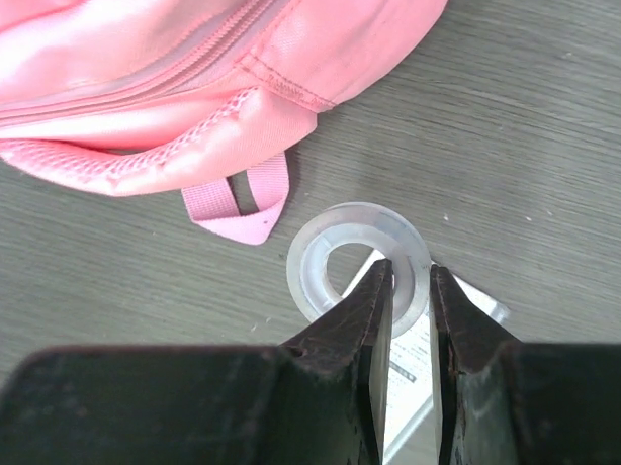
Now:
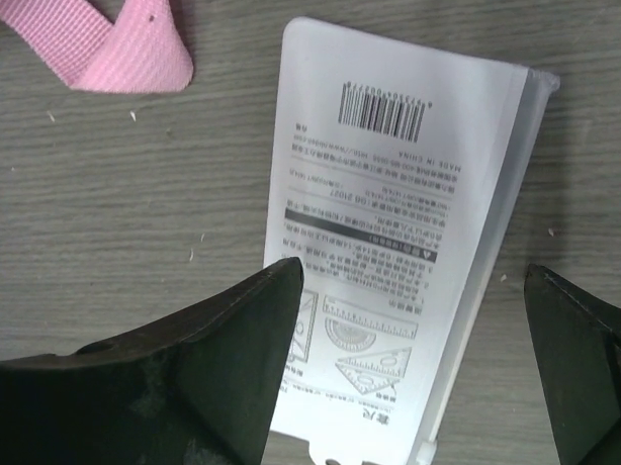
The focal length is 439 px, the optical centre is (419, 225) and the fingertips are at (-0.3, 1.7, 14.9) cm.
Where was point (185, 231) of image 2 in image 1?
[258, 313]
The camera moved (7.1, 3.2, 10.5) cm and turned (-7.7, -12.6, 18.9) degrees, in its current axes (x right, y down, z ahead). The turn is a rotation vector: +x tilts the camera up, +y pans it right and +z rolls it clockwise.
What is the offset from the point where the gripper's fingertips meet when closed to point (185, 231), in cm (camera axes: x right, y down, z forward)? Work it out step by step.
Match in image 1: (258, 313)
Lens distortion: small
Corrected for the turn = (258, 313) rotated by (7.7, 12.6, -18.9) degrees = (386, 280)
Shift in x = 386 - 185 = 201 px
Pixels from centre = 386 - 419 = -33 px
Depth = (focal length * move right - pixels from centre * move ahead) / shift = (439 * 7.1 - (-33) * 10.5) / 201 = (3116.9 - (-346.5)) / 201 = 3463.4 / 201 = 17.2 cm
Right of the camera = (x - centre x) * depth / focal length = (185 - 419) * 17.2 / 439 = -9.2 cm
Down from the camera = (y - centre y) * depth / focal length = (231 - 225) * 17.2 / 439 = 0.2 cm
From the fingertips = (right, down, depth) - fingertips = (-9.2, 0.2, 17.2) - (-0.3, 1.7, 14.9) = (-8.9, -1.5, 2.3) cm
Between the fingers? no
